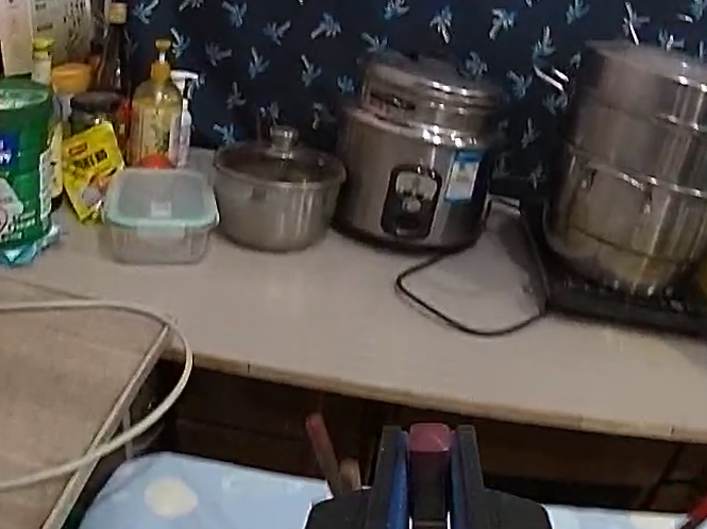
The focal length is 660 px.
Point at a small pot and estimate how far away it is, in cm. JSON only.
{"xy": [275, 191], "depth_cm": 83.4}
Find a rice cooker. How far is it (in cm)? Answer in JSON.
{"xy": [417, 133], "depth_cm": 86.8}
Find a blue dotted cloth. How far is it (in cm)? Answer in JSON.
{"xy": [163, 522], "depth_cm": 48.1}
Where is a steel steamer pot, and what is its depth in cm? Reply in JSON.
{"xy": [659, 138], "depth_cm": 77.5}
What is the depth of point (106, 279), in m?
0.72
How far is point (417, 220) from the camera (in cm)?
91.2
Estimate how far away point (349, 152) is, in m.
0.92
